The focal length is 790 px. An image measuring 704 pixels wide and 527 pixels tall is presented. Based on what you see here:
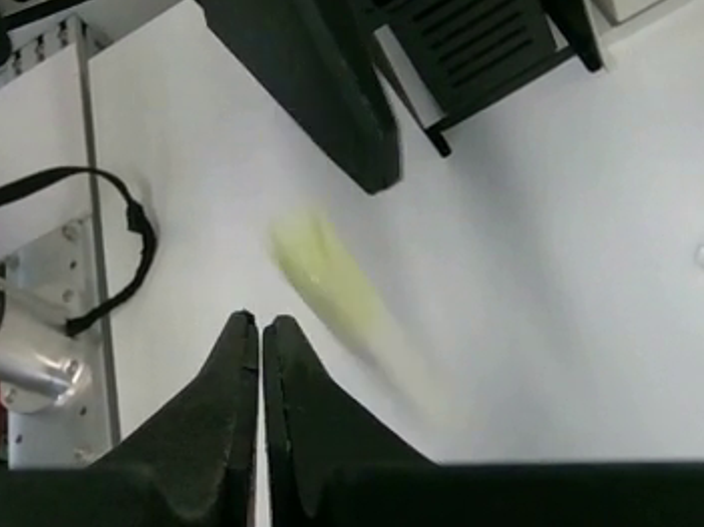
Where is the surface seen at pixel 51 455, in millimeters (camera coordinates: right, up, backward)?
(-207, -133, -534)

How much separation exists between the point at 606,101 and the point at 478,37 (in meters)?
0.090

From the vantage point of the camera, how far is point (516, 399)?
428mm

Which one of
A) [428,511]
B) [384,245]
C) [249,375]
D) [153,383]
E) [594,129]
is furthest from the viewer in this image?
[153,383]

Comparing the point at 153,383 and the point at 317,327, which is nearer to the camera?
the point at 317,327

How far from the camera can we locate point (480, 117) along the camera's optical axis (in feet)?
1.642

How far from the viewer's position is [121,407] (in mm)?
537

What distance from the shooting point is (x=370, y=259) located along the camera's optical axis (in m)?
0.497

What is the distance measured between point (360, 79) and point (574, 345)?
1.120ft

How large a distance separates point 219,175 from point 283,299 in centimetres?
12.2

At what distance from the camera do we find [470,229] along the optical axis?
475 millimetres

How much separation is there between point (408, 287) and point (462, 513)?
44.4 centimetres

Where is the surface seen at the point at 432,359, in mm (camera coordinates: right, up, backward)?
(44, -54, -456)

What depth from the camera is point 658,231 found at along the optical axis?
1.408ft

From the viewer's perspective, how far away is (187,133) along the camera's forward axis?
608 mm

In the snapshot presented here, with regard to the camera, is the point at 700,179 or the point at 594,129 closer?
the point at 700,179

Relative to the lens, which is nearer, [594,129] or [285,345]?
[285,345]

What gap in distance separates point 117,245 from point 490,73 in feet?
1.008

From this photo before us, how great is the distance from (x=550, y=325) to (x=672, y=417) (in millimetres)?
74

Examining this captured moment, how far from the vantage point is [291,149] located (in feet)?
1.826

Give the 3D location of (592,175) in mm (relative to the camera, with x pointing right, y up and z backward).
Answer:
(134, 50, -456)

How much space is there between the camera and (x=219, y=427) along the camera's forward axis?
91 mm

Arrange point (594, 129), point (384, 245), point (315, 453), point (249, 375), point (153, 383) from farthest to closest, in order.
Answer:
point (153, 383) > point (384, 245) > point (594, 129) > point (249, 375) > point (315, 453)
